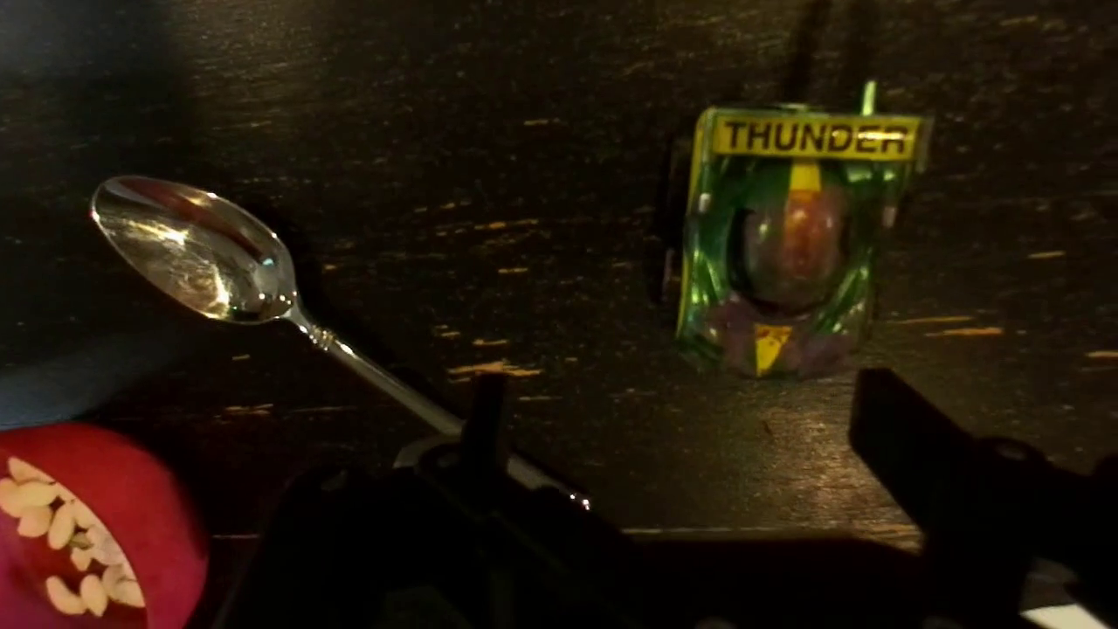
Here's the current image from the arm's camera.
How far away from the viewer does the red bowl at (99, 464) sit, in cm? 23.0
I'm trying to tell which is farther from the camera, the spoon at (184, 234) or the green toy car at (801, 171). spoon
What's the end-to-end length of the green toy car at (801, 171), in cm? 7.1
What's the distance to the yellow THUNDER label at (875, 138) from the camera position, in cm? 15.1
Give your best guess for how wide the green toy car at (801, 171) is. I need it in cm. 5.0
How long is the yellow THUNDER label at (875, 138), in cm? 4.6
